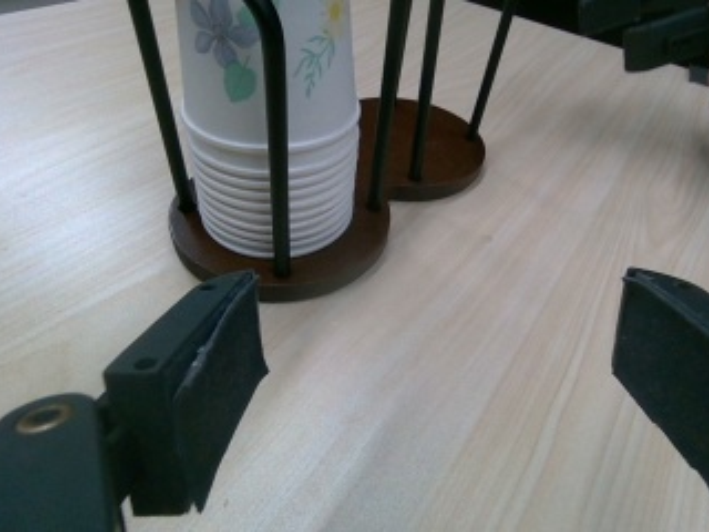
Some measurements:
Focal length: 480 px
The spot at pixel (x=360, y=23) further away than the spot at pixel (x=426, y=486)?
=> yes
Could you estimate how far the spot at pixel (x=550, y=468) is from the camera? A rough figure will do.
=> 17 cm.
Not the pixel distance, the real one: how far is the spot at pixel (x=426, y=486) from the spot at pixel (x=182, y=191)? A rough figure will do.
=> I get 17 cm.
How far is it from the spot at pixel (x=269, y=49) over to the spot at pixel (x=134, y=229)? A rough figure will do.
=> Best guess: 14 cm.
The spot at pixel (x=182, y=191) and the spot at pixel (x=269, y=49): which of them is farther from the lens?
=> The spot at pixel (x=182, y=191) is the farther one.
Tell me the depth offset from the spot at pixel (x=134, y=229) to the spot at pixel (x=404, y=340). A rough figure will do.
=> My estimate is -4 cm.
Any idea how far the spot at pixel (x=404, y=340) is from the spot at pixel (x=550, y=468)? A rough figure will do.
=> About 7 cm apart.
